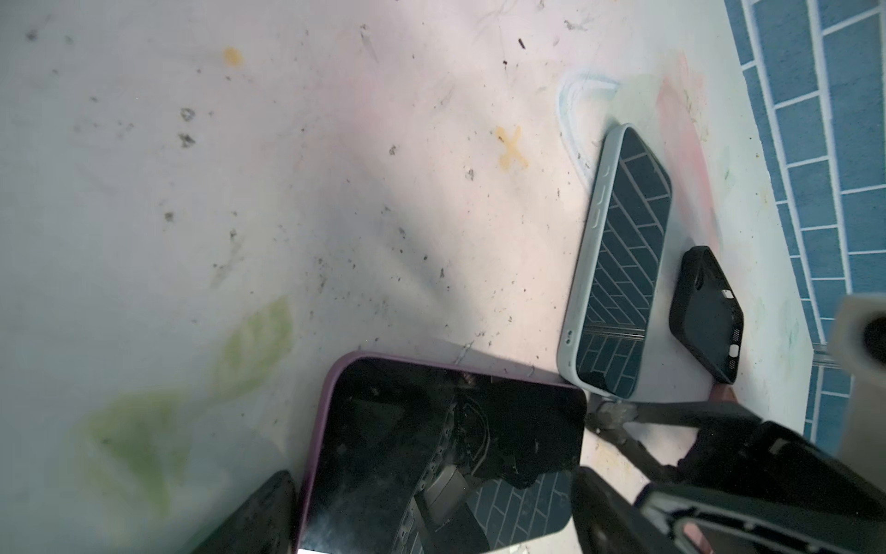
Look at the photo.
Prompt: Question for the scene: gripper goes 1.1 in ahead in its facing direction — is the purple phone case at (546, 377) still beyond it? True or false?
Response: True

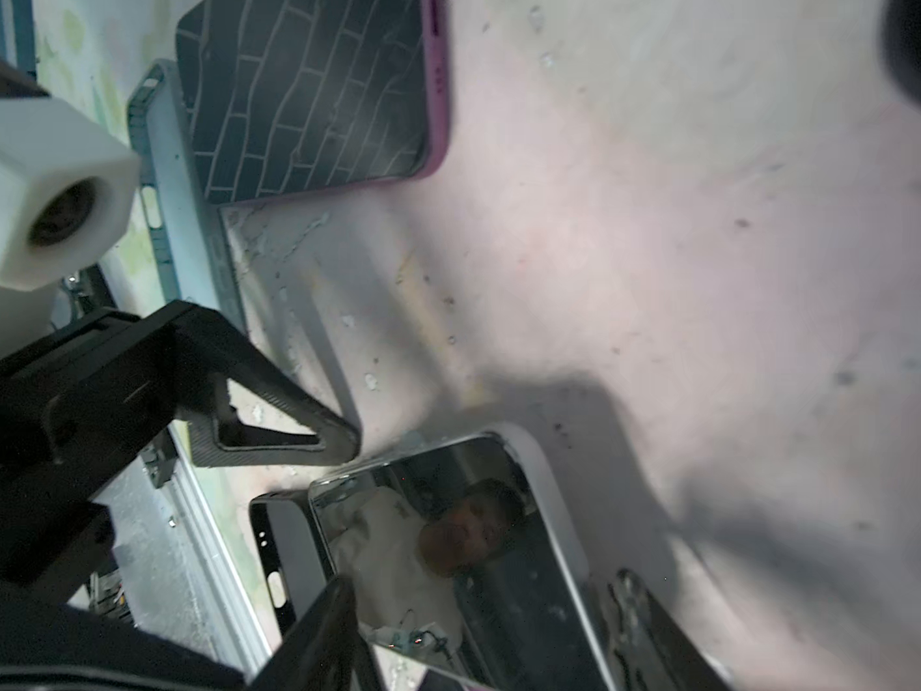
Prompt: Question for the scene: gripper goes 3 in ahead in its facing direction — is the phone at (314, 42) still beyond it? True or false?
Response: True

